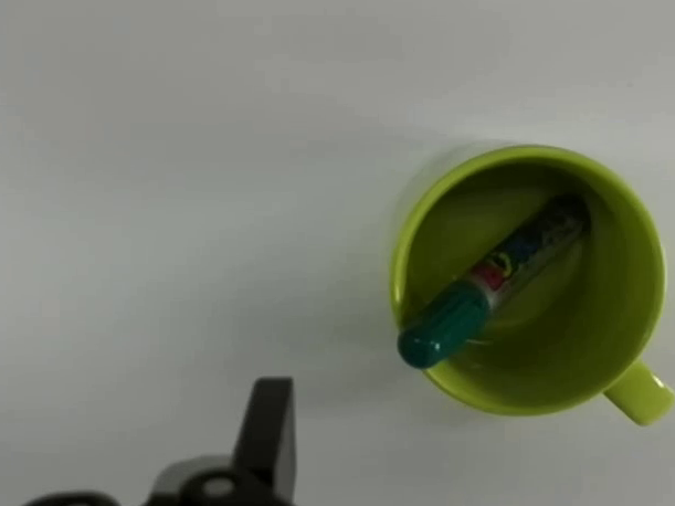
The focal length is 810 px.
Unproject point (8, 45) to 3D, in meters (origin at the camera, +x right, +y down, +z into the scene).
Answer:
(-0.133, -0.084, 0.341)

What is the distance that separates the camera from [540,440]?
0.358 m

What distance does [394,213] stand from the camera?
34.5 cm

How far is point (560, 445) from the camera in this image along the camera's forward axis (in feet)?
1.175

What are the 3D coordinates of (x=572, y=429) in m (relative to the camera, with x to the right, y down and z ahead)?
(0.106, 0.079, 0.357)

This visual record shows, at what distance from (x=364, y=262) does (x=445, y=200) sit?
44 mm

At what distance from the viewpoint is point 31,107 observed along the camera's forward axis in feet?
1.133

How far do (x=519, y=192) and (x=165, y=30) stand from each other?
158 millimetres

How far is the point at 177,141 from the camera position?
0.345 metres

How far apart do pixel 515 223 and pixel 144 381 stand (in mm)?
177

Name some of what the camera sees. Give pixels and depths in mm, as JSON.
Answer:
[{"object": "marker", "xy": [499, 278], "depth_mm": 269}]

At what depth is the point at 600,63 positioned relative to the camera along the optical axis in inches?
13.03

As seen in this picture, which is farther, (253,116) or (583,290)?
(253,116)

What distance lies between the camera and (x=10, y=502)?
1.231 feet

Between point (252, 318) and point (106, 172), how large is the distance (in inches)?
3.41

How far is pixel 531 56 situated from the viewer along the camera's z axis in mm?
332

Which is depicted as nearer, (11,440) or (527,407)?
(527,407)
